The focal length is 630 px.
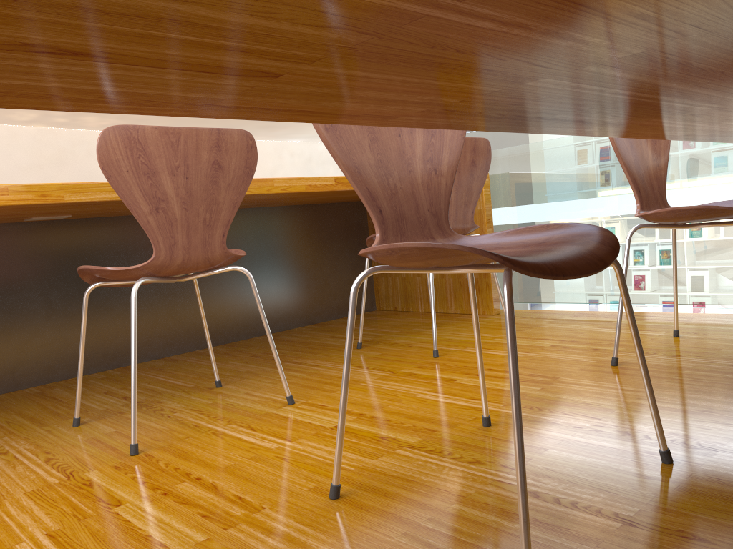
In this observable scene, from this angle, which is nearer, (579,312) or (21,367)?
(21,367)

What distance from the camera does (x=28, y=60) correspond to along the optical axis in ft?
1.33

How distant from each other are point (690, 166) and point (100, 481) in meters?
2.09

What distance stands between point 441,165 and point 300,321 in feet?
6.04

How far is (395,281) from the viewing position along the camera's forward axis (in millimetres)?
3106

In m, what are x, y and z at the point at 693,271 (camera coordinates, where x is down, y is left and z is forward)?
(-0.01, -1.17, 2.27)

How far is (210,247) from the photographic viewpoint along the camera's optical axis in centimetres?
150

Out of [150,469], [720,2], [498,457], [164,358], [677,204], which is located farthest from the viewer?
[164,358]

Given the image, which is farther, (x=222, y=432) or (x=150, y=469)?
(x=222, y=432)

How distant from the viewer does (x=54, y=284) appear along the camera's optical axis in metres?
2.19

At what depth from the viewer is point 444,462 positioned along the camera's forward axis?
1.13 m

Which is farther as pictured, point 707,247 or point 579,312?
point 579,312

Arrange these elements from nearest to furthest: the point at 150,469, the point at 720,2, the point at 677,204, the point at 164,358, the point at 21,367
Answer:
the point at 720,2, the point at 150,469, the point at 21,367, the point at 677,204, the point at 164,358

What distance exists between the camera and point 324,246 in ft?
9.86

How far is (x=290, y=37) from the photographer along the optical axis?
411 mm

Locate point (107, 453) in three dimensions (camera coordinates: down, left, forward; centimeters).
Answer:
(39, 56, 136)

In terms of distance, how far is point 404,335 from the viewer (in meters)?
2.43

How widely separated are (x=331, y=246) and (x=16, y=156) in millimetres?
8601

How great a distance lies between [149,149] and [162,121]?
31.9ft

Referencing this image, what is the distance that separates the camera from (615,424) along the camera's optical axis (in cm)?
124

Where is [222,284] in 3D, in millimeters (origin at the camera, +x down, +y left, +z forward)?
(40, 596, 2638)

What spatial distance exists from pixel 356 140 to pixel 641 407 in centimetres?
82

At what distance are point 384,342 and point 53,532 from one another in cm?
144
